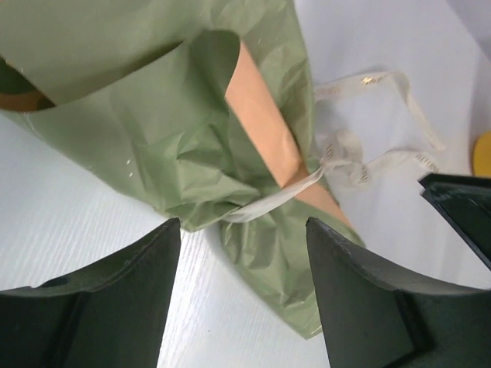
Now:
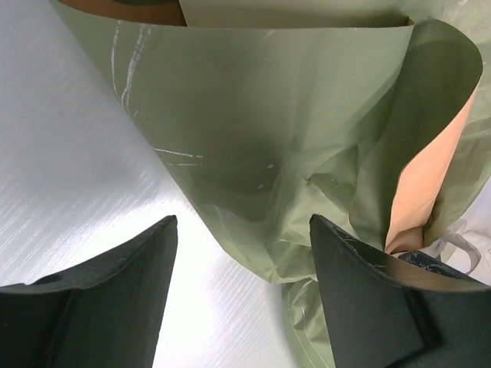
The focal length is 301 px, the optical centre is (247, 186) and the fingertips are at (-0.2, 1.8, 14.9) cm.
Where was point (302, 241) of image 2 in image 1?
[203, 199]
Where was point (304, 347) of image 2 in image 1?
[248, 276]
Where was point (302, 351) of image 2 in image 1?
[251, 280]
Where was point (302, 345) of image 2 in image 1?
[247, 275]
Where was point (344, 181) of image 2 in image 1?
[210, 150]
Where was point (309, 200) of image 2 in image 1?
[188, 171]
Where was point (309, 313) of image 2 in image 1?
[239, 249]
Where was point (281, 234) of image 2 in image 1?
[180, 200]
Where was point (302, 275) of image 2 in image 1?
[211, 220]
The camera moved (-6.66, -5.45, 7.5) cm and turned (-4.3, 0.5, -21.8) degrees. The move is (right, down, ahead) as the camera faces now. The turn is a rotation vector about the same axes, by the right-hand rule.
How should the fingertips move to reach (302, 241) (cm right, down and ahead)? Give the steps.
Same point in image 1: (203, 199)
Lens distortion: small
With the camera's turn undone = (203, 199) rotated by (4.3, -0.5, 21.8) degrees = (203, 159)
Disparity in x = 203 - 302 = -99 px
Pixels from centre = 203 - 247 = -44 px
Depth = (focal length · move right - pixels from centre · move ahead) / disparity = (301 · (-6.66) - (-44) · 7.5) / (-99) = (-2004.66 - (-330)) / (-99) = -1674.66 / (-99) = 16.9 cm
Right of the camera = (x - centre x) · depth / focal length = (302 - 247) · 16.9 / 301 = 3.1 cm
Down from the camera = (y - centre y) · depth / focal length = (241 - 186) · 16.9 / 301 = 3.1 cm
From the fingertips = (right, down, depth) - fingertips = (3.1, 3.1, 16.9) - (-0.2, 1.8, 14.9) = (3.3, 1.3, 2.0) cm
Between the fingers? no
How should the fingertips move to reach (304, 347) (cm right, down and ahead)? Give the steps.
Same point in image 1: (248, 276)
Lens distortion: small
With the camera's turn undone = (248, 276) rotated by (4.3, -0.5, 21.8) degrees = (217, 246)
Disparity in y = 246 - 347 = -101 px
Pixels from centre = 246 - 186 = 60 px
Depth = (focal length · move down - pixels from centre · move ahead) / disparity = (301 · (-5.45) - 60 · 7.5) / (-101) = (-1640.45 - 450) / (-101) = -2090.45 / (-101) = 20.7 cm
Right of the camera ≈ 4.0 cm
Down from the camera ≈ 11.2 cm
From the fingertips = (right, down, depth) - fingertips = (4.0, 11.2, 20.7) - (-0.2, 1.8, 14.9) = (4.2, 9.4, 5.8) cm
Between the fingers? no
